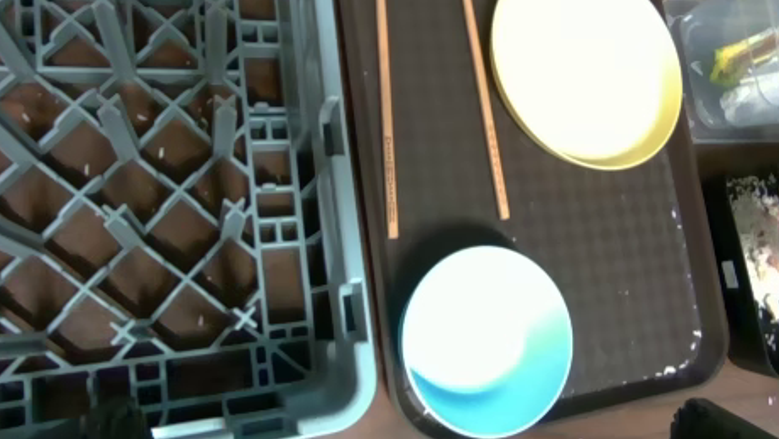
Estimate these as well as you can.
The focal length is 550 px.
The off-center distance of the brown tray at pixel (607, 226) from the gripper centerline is 6.6 inches right.
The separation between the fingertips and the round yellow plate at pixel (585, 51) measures 17.6 inches.
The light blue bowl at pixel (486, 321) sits 11.9 inches from the gripper's fingertips.
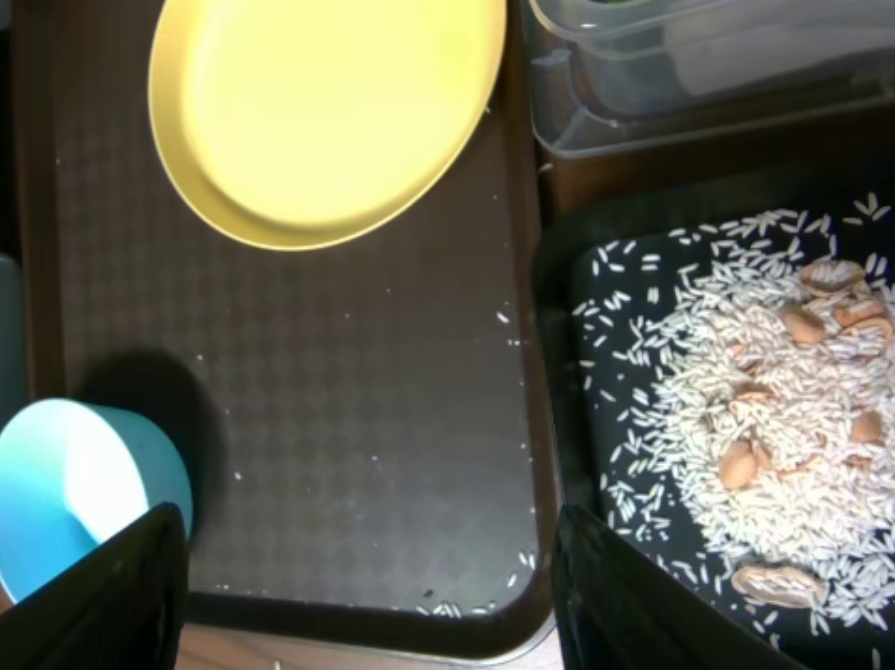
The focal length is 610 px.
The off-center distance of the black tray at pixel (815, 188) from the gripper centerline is 6.3 inches right.
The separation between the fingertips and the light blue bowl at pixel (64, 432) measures 11.7 inches.
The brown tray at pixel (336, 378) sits 7.9 inches from the gripper's fingertips.
